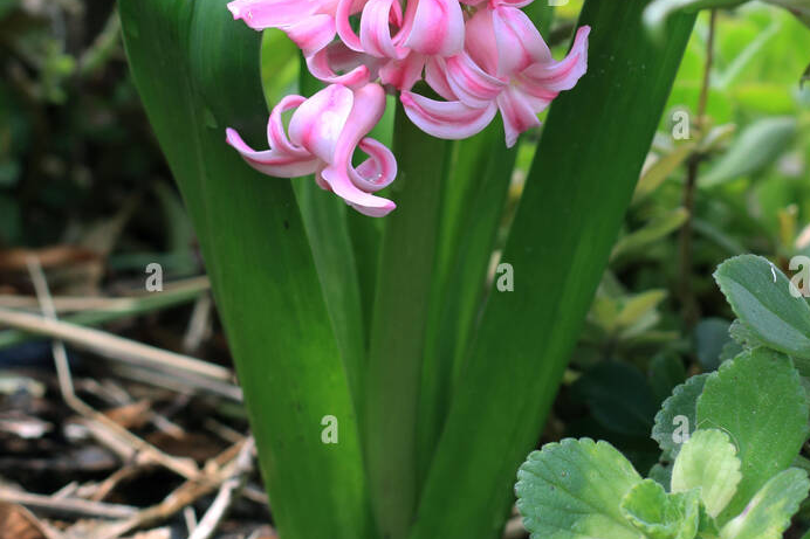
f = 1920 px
Judging from the image, the pink hyacinth flower near 496,77 is about 3.7 centimeters long.
The direct distance between the scalloped leaf near 579,503 and the pink hyacinth flower near 496,77 works out to 8.2 centimeters.
